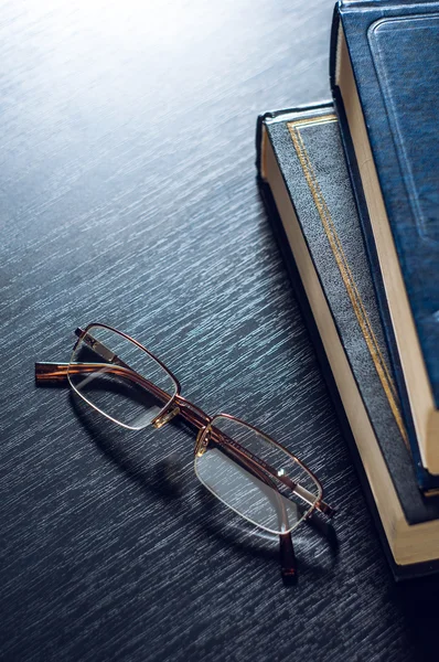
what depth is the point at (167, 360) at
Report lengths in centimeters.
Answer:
57.3
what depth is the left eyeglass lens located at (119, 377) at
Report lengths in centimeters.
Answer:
57.2
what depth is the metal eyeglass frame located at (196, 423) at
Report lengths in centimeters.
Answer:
55.3
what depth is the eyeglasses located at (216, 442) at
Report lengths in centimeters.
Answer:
54.6
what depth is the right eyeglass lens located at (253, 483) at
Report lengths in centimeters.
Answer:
54.1
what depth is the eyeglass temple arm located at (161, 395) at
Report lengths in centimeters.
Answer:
56.0
